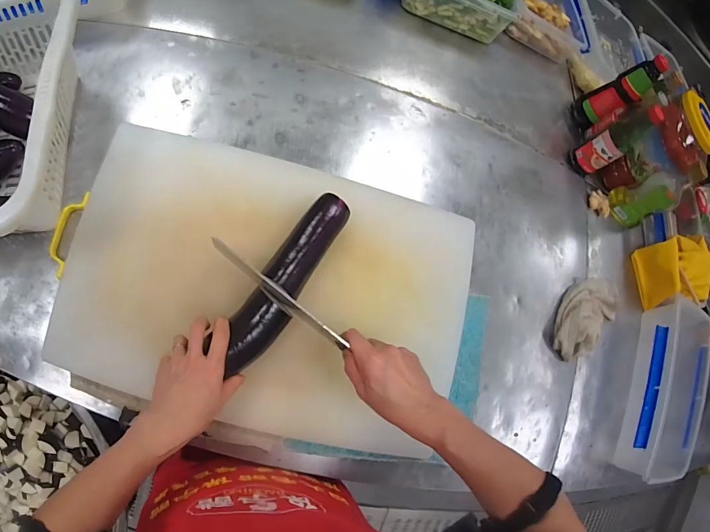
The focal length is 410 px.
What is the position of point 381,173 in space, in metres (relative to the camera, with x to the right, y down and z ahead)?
(0.042, -0.135, 0.591)

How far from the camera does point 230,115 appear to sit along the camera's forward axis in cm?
54.5

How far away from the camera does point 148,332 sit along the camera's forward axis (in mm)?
439

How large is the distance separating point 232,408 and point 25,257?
0.355m

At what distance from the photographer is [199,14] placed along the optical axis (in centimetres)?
56.3

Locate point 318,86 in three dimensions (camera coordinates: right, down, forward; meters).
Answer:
(-0.047, -0.282, 0.591)

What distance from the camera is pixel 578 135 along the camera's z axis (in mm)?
779

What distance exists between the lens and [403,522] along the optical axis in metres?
1.401

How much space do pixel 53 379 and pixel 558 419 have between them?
80.7 cm

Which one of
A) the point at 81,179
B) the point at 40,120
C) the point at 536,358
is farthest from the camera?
the point at 536,358

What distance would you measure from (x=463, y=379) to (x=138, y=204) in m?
0.516

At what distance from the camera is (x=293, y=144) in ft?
1.839

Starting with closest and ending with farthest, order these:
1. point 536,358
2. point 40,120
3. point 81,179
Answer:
point 40,120
point 81,179
point 536,358

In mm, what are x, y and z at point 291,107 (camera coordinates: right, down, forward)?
(-88, -238, 569)

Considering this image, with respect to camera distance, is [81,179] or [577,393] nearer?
[81,179]

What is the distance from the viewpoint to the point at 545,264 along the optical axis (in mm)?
670

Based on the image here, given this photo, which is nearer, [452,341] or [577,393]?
[452,341]

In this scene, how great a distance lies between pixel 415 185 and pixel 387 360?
308mm

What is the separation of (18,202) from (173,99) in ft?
1.011

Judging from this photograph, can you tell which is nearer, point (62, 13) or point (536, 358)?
point (62, 13)

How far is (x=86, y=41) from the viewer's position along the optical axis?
0.499 metres

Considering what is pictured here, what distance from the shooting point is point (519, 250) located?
0.653 metres

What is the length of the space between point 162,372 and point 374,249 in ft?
0.996
